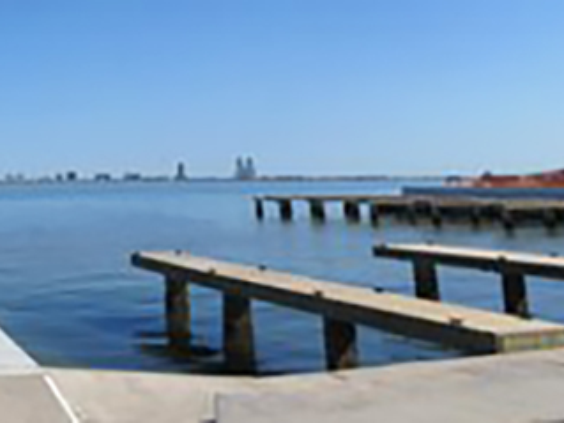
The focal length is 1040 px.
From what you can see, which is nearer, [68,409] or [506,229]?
[68,409]

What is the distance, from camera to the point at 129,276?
21648 millimetres

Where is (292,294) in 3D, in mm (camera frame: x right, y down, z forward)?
(101, 836, 10534)

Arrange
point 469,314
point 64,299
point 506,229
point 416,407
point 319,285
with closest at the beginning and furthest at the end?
point 416,407, point 469,314, point 319,285, point 64,299, point 506,229

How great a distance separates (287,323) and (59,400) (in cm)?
920

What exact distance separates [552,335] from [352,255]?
800 inches

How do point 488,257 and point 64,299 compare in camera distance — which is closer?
point 488,257

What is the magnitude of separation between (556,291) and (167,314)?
6.99 meters

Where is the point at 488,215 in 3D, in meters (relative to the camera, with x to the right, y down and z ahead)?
(7.99, 0.14, 41.42)

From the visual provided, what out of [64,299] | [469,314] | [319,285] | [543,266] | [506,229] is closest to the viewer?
[469,314]

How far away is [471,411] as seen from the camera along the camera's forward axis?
4.76 metres

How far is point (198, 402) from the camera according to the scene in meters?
5.77

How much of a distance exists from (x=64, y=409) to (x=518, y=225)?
35.7 meters

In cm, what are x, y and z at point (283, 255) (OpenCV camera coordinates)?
(3, 123, 2902)

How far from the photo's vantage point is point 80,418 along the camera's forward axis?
5.39 m

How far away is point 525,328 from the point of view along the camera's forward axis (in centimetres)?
760

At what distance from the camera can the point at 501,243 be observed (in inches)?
1238

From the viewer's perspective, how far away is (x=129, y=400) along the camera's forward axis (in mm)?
5807

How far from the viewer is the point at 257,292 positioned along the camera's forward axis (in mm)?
11324

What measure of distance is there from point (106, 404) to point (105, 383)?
1.84ft

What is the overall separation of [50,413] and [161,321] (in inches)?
392

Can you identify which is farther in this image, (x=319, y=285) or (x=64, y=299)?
(x=64, y=299)

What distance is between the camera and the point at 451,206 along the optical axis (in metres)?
43.8
